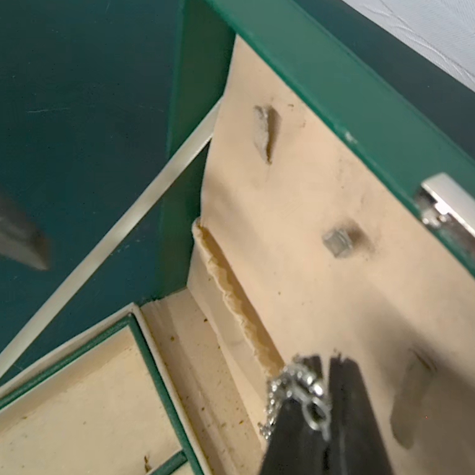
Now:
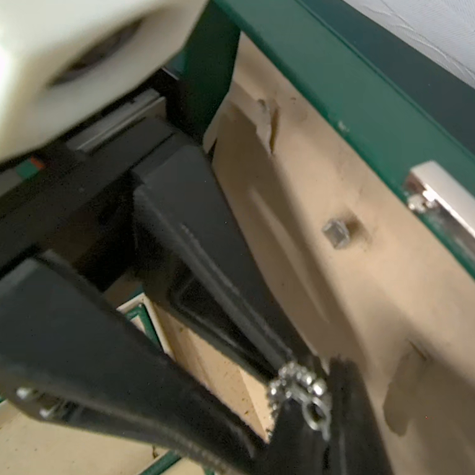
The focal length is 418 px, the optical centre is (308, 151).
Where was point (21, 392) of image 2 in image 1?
moved
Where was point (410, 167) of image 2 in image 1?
moved
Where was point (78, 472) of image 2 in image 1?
out of view
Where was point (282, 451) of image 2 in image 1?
on the gripper
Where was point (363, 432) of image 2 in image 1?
on the gripper
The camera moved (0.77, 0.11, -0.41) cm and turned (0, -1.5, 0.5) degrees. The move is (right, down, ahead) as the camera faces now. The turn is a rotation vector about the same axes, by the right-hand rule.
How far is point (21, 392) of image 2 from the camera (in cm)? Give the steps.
Match in image 1: it moved, so can't triangulate
Depth ≈ 9.9 cm
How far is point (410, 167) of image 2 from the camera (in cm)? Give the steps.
Match in image 1: it moved, so can't triangulate
Depth ≈ 8.8 cm
